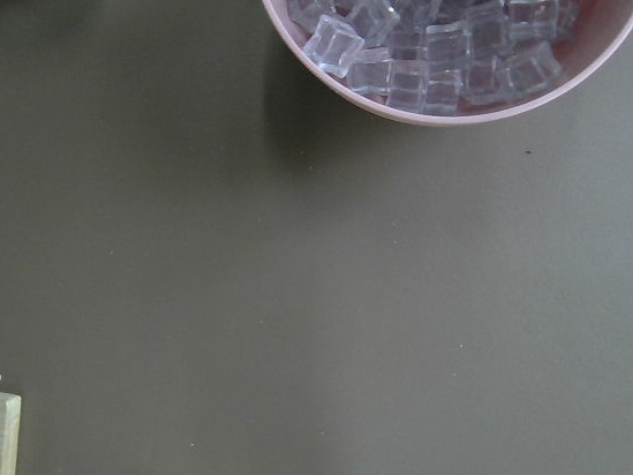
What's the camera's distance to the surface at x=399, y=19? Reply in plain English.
300 mm from the camera.

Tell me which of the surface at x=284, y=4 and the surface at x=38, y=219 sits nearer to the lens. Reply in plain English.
The surface at x=284, y=4, it seems.

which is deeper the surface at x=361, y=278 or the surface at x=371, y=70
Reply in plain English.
That's the surface at x=361, y=278.

